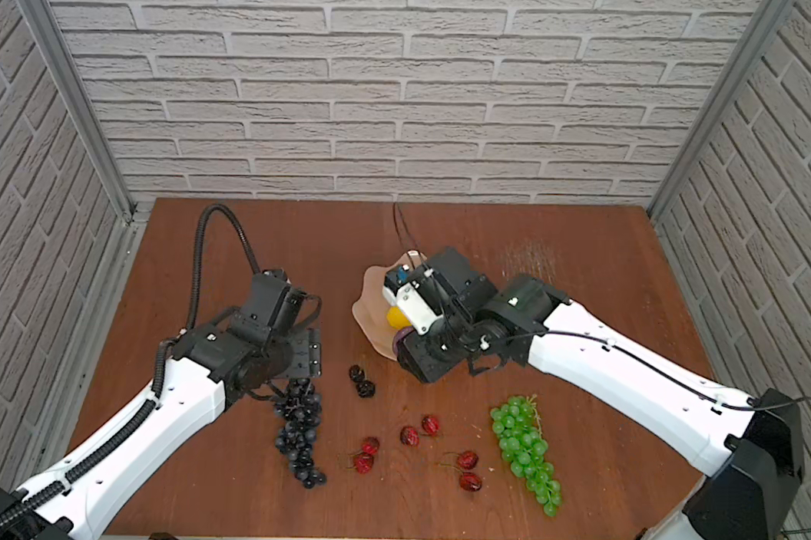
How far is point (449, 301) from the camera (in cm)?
61.9
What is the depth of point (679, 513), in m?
0.536
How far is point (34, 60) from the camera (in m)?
0.934
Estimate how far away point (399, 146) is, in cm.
117.3
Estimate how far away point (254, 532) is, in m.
0.817
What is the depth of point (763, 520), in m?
0.439
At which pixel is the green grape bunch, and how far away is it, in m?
(518, 423), 0.884 m
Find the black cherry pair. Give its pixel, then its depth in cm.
(365, 388), 94.4 cm
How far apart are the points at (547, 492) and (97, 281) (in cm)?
94.4
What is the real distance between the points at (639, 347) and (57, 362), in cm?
96.7
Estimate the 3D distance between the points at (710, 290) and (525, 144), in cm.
46.7
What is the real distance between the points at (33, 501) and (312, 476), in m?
0.480
